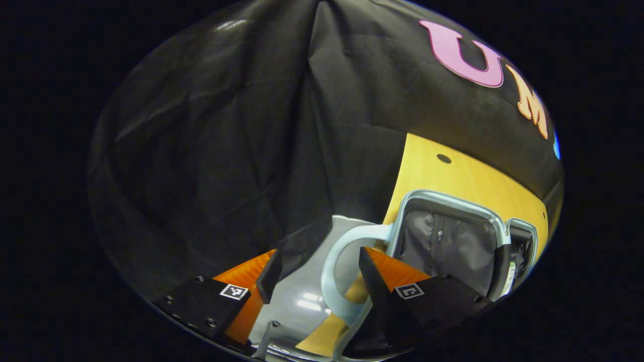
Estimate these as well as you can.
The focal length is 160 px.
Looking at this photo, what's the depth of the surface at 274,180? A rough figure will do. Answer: 51 cm
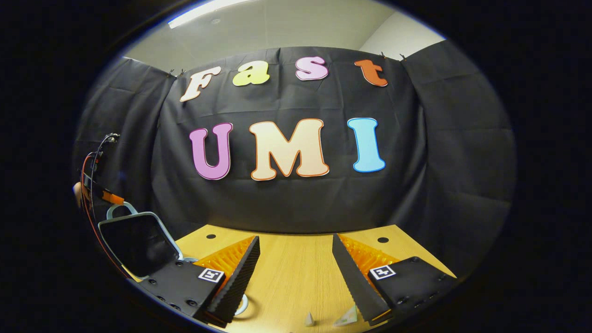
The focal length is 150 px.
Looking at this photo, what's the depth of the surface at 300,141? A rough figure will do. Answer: 68 cm
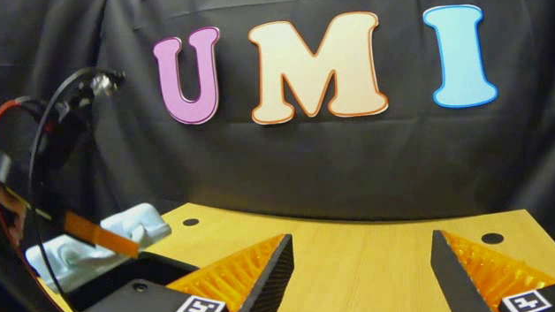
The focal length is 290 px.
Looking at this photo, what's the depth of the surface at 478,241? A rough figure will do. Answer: 53 cm
